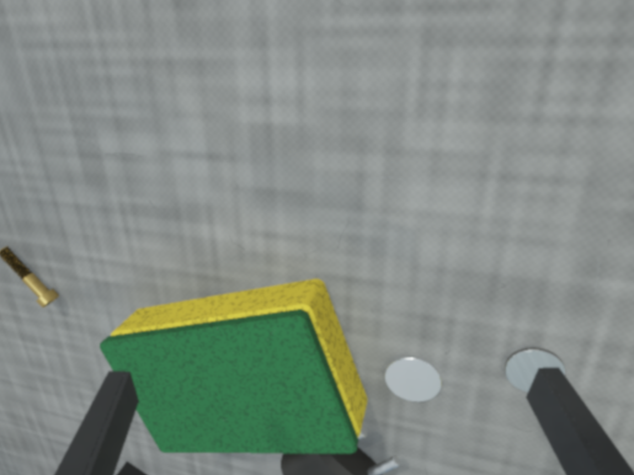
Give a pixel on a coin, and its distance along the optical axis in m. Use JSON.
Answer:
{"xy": [413, 378], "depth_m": 0.176}

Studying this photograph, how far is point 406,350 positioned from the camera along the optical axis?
0.570 ft

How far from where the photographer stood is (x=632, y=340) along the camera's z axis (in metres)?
0.148

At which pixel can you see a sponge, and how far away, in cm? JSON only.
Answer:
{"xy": [244, 372], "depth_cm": 16.4}

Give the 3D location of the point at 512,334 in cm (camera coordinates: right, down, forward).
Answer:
(6.9, 3.4, 15.8)

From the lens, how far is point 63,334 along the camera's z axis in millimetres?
229

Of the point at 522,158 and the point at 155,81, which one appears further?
the point at 155,81

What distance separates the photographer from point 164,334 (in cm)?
16.8

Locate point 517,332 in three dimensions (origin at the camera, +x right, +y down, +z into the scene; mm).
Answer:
(70, 34, 158)

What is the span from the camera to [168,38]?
0.479 ft

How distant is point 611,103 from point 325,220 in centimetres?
9.0

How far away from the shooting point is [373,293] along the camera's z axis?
167mm

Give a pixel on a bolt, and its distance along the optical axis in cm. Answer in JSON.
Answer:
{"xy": [28, 277], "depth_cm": 20.8}

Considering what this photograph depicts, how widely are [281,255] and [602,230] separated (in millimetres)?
106

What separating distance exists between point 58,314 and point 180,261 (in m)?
0.088

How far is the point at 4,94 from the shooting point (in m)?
0.174

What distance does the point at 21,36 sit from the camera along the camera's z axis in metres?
0.160
